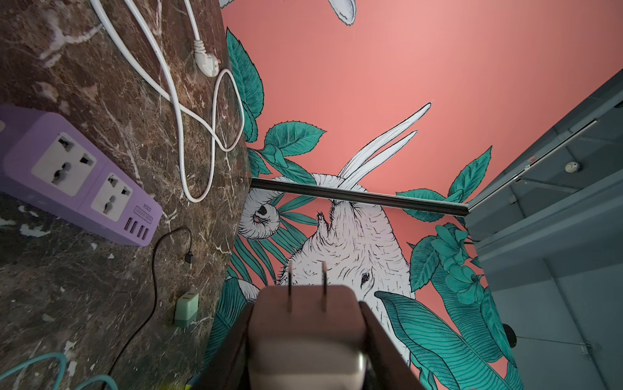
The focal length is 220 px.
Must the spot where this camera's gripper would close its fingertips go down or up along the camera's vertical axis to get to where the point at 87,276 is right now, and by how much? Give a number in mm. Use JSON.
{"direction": "down", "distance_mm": 32}

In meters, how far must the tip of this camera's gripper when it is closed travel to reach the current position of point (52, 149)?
0.198

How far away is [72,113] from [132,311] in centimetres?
23.8

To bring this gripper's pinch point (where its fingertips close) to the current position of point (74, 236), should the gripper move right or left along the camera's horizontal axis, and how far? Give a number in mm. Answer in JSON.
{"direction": "left", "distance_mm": 215}

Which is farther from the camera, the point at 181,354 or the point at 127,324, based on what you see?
the point at 181,354

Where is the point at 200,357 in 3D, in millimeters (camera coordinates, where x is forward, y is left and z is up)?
(555, 269, -401)

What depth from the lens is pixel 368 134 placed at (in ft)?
2.372

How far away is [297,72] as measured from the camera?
57.6 centimetres

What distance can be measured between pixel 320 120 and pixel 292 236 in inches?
16.85

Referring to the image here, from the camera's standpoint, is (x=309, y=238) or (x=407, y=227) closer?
(x=309, y=238)

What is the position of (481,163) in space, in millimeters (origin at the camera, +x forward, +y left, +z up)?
(777, -627, 86)

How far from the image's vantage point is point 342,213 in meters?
0.934

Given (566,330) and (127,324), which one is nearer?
(127,324)

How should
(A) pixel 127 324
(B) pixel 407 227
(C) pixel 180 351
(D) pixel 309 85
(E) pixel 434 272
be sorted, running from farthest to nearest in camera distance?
(B) pixel 407 227
(E) pixel 434 272
(D) pixel 309 85
(C) pixel 180 351
(A) pixel 127 324

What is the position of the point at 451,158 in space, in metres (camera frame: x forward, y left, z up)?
(0.774, -0.517, 0.102)

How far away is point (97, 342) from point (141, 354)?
10.6cm

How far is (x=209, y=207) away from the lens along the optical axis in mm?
503

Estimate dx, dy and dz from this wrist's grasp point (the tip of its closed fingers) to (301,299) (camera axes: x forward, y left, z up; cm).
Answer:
(-1.1, 0.2, 1.1)

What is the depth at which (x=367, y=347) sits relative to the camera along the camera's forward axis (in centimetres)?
7.7

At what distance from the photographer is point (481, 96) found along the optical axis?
1.928 ft

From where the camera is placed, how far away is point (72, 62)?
0.183 metres

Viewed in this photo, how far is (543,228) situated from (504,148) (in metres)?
2.063

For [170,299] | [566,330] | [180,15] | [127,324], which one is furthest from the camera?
[566,330]

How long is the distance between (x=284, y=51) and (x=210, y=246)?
483mm

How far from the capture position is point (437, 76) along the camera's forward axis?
0.555 m

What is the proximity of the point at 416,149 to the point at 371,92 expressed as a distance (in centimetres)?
27.5

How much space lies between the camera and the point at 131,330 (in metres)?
0.294
